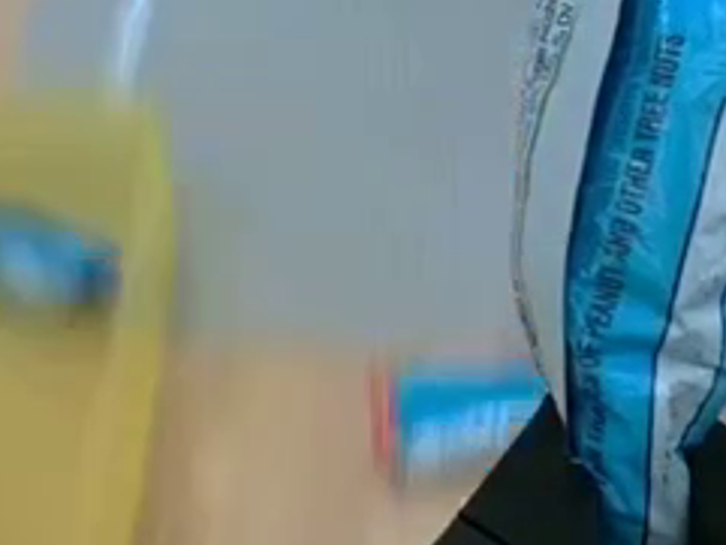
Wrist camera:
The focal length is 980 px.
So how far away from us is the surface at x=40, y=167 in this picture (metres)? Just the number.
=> 0.380
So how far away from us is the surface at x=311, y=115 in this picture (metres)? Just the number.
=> 0.420
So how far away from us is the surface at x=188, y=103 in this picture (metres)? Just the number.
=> 0.426
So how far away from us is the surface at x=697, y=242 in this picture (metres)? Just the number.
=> 0.076
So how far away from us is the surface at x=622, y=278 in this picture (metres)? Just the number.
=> 0.079
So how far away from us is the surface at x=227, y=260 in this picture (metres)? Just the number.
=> 0.393
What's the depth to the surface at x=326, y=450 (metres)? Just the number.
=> 0.356
